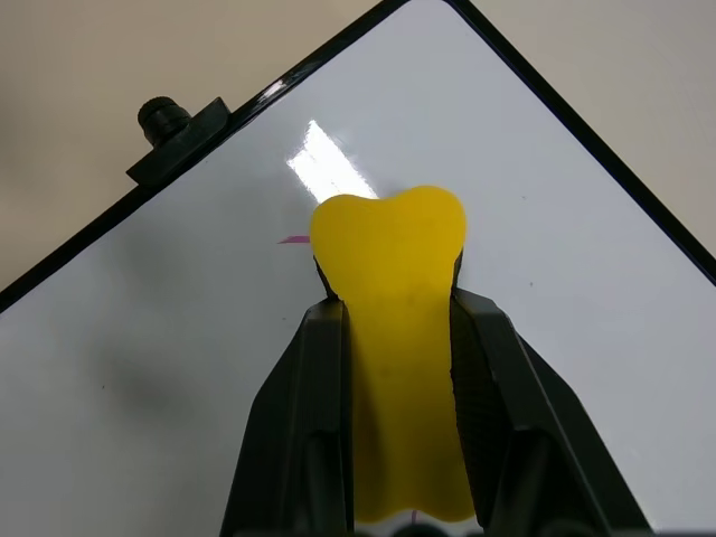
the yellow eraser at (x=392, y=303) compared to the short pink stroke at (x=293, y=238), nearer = yellow eraser
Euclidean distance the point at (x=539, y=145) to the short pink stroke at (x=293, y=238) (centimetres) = 7.0
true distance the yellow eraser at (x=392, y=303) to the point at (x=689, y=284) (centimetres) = 7.9
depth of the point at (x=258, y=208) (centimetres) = 11.6
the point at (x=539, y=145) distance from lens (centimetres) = 11.7
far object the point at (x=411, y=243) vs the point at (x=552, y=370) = point at (x=411, y=243)
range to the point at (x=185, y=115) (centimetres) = 10.8
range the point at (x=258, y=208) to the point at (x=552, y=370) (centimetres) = 8.0
